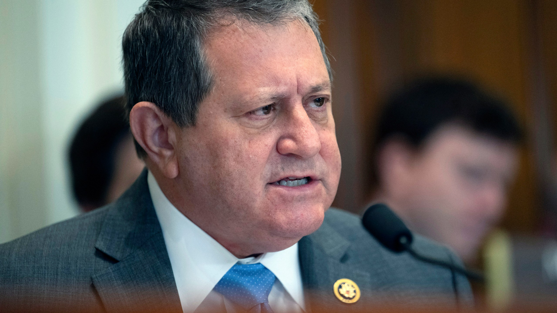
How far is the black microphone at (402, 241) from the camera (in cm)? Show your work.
Edges: (373, 204), (476, 280)
Actual span parallel to the image plane ≈ 11.3 cm
Span in pixels = √((476 − 373)² + (280 − 204)²) = 128 px
Focal length ≈ 3120 px
Depth = focal length × actual span ÷ span in pixels = 3120 × 11.3 ÷ 128 = 275.4 cm
